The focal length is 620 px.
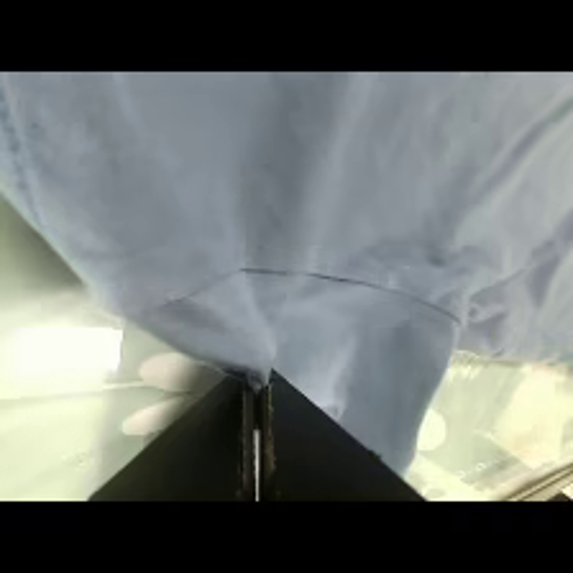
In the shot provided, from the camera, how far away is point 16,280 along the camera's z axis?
14.1 centimetres

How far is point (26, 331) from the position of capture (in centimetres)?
15.0

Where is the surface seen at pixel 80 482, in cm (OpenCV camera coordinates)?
(-5.8, 5.8, 19.1)

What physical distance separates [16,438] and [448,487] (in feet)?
1.16

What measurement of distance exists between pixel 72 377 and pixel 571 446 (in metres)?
0.60

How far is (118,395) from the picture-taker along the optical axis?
180 millimetres

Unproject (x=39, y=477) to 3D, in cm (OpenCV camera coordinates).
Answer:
(-6.6, 5.3, 17.8)

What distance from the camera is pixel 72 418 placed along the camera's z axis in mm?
174

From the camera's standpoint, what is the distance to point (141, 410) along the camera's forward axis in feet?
0.62

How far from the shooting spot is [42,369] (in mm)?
158

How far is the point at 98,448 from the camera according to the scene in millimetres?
187

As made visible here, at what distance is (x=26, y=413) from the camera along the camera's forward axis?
0.16m

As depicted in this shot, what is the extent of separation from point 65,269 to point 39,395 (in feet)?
0.12

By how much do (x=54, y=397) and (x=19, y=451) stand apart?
0.062ft

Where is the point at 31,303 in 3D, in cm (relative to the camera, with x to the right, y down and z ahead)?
(-5.6, 0.2, 14.6)

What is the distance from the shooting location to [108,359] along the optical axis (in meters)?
0.17
